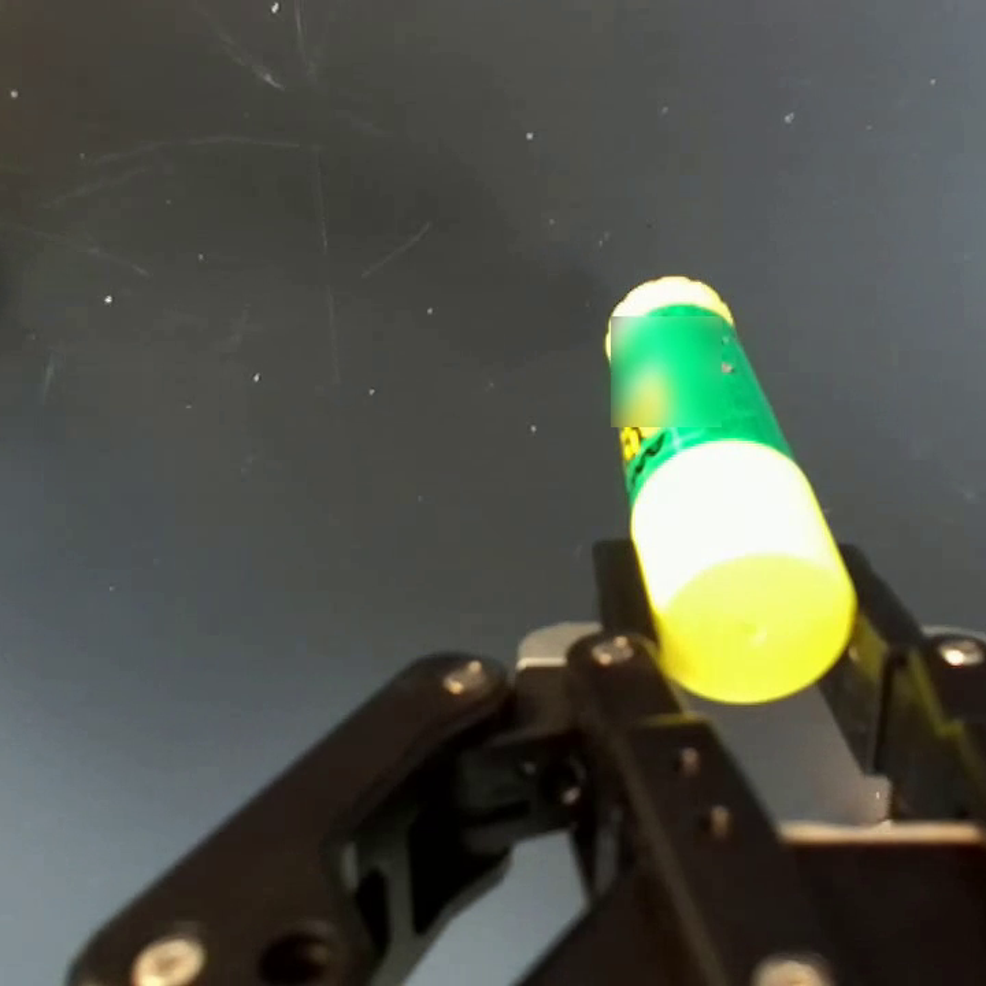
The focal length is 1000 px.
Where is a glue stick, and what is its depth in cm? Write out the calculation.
Location: (733, 500)
Edges: (628, 512), (801, 469)
Size in the image = √((801 − 628)² + (512 − 469)²) = 178 px
Physical size ≈ 2.9 cm
Distance from the camera = focal length × physical size ÷ size in the image = 1000 × 2.9 ÷ 178 = 16.3 cm
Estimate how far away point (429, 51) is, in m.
0.26
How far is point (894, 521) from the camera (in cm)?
33.8
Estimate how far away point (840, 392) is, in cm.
31.2
